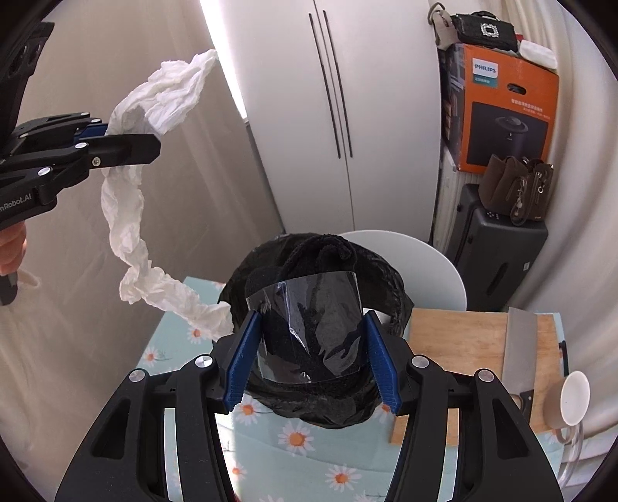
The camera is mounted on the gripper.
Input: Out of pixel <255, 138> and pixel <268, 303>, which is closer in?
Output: pixel <268, 303>
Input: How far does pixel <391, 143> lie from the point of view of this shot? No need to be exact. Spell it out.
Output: one thousand thirty millimetres
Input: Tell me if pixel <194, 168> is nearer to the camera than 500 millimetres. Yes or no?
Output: no
